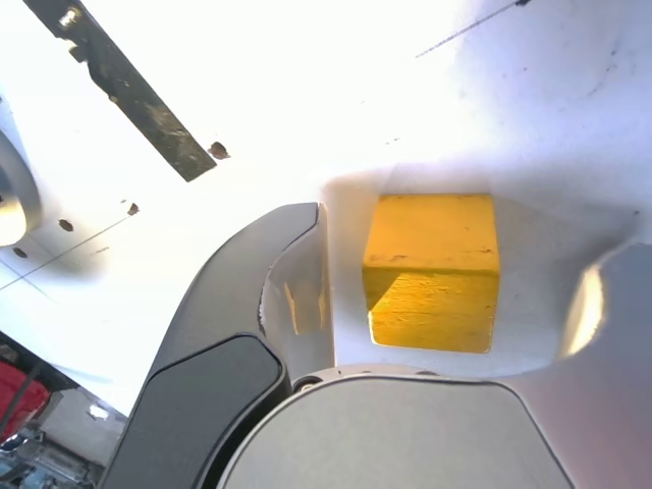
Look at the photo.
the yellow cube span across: 3.6 cm.
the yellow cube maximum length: 5.4 cm.
